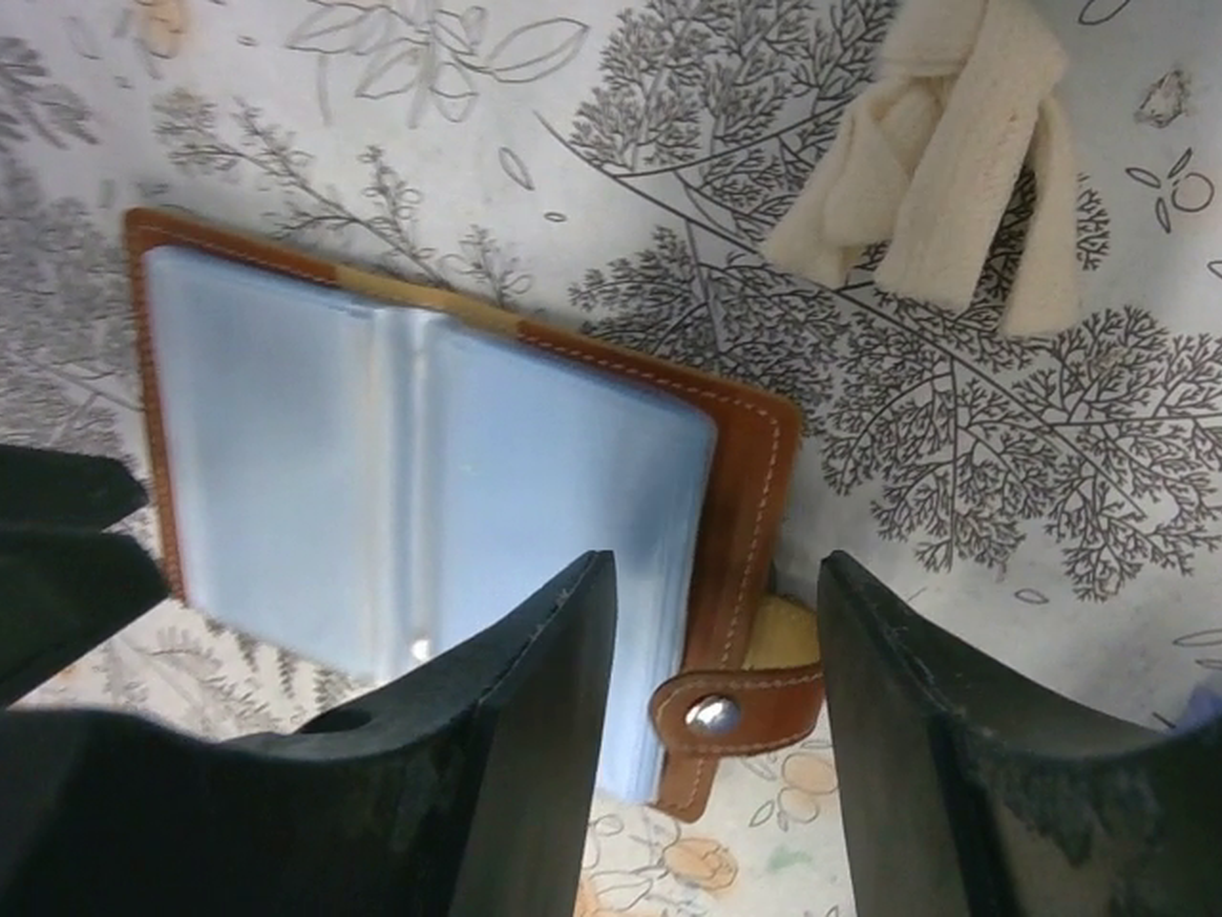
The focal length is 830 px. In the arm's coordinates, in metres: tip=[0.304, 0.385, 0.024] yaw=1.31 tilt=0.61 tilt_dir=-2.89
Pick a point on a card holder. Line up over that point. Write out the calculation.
Card holder: at (753, 669)
Going straight down, the gripper lands at: (734, 542)
Offset right in the image: about 0.007 m
Offset up in the image: about -0.022 m
Image right, in the arm's axes = (cos(yaw), sin(yaw)) = (cos(1.31), sin(1.31)) = (0.258, 0.966)
Image up, in the arm's axes = (-sin(yaw), cos(yaw)) = (-0.966, 0.258)
Move = offset right * image right + offset up * image up = 0.007 * (0.258, 0.966) + (-0.022) * (-0.966, 0.258) = (0.023, 0.001) m
Target = tip + move = (0.304, 0.385) + (0.023, 0.001) = (0.327, 0.386) m
Length of the move = sqrt(0.023^2 + 0.001^2) = 0.023 m
Already lined up (within 0.02 m)? 0.023 >= 0.02, so no
